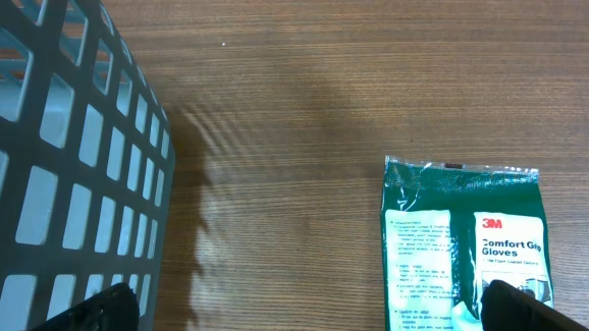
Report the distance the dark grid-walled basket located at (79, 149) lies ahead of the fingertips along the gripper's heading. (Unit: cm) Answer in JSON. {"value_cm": 6.4}
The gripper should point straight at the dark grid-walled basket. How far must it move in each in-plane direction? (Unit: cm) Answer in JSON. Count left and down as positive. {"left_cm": 10.0, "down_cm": -2.3}
